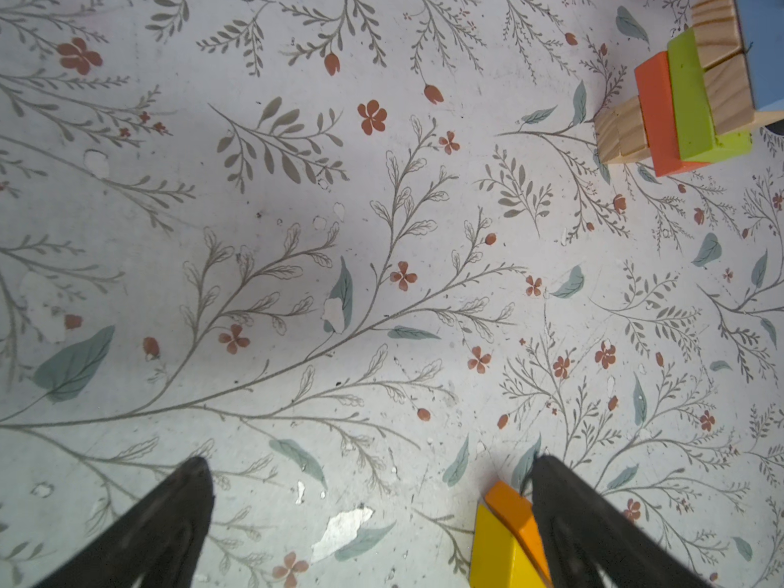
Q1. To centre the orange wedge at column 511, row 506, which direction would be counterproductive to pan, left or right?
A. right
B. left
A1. B.

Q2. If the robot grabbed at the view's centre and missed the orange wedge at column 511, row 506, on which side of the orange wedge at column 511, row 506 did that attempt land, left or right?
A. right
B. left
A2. B.

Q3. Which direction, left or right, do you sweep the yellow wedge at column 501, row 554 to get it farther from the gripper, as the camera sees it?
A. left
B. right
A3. B.

